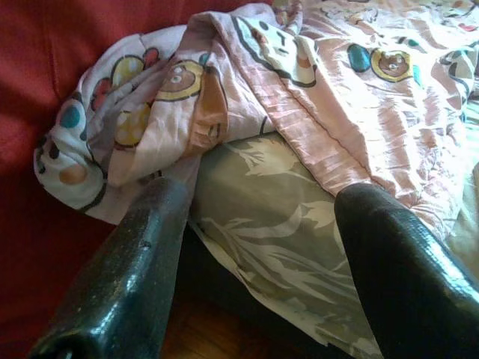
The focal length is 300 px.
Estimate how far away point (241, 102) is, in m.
0.36
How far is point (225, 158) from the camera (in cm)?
38.5
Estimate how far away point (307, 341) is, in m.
0.51
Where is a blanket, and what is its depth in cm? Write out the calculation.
Pixel: (363, 82)
Edges: (65, 101), (462, 119)
Size in pixels = √((462 − 65)² + (119 − 101)²) = 397 px
True size ≈ 54.1 cm
Distance from the camera = focal length × true size ÷ size in pixels = 300 × 54.1 ÷ 397 = 40.9 cm
